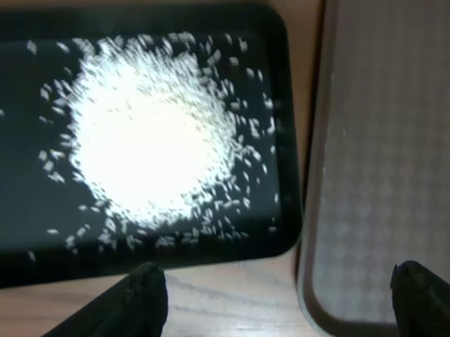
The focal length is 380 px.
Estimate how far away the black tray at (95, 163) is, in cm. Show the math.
Real size ≈ 20.1 cm
Opposite edges: (90, 7), (100, 275)
Size in pixels = sqrt((100 - 90)^2 + (275 - 7)^2) = 268 px
Depth = focal length * real size / size in pixels = 380 * 20.1 / 268 = 28.5 cm
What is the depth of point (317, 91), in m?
0.317
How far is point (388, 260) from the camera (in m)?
0.318
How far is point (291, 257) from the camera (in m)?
0.311
